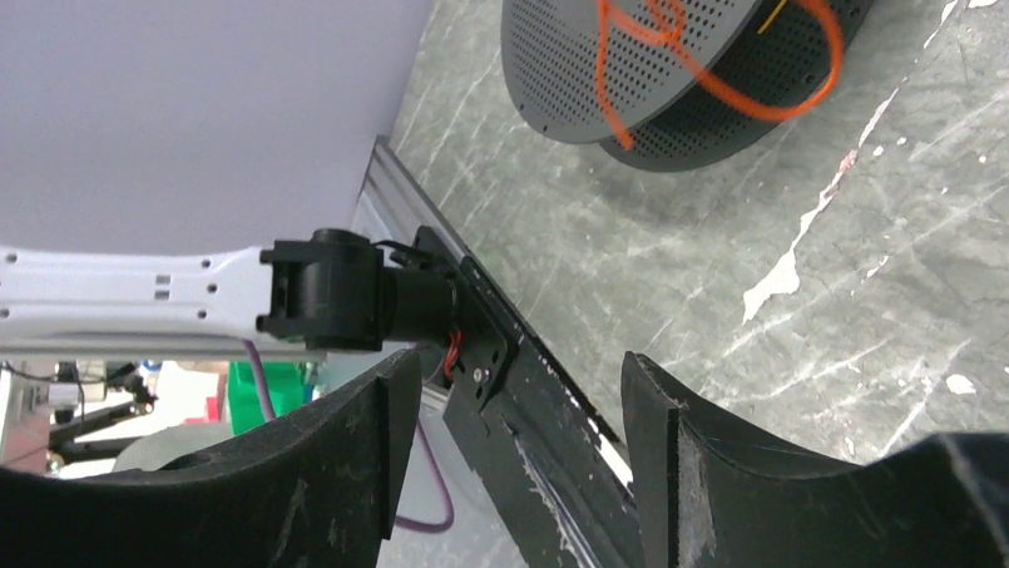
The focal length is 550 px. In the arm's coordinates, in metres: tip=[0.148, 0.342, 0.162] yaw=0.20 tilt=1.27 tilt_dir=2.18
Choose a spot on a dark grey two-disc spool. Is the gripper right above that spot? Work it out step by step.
Dark grey two-disc spool: pixel (772, 63)
Spot straight below the gripper: (797, 382)
Offset right in the picture: about 0.007 m (measured parallel to the ground, though from here the point appears left of the landing spot)
Offset up in the picture: about 0.152 m
Picture right, in the arm's axes = (cos(yaw), sin(yaw)) = (cos(0.20), sin(0.20)) = (0.980, 0.199)
Picture up, in the arm's axes = (-sin(yaw), cos(yaw)) = (-0.199, 0.980)
Move = offset right * picture right + offset up * picture up = 0.007 * (0.980, 0.199) + 0.152 * (-0.199, 0.980) = (-0.023, 0.150) m
Target = tip + move = (0.148, 0.342) + (-0.023, 0.150) = (0.125, 0.492) m
Distance to move = sqrt((-0.023)^2 + 0.150^2) = 0.152 m
Lined up (within 0.02 m)? 0.152 >= 0.02, so no
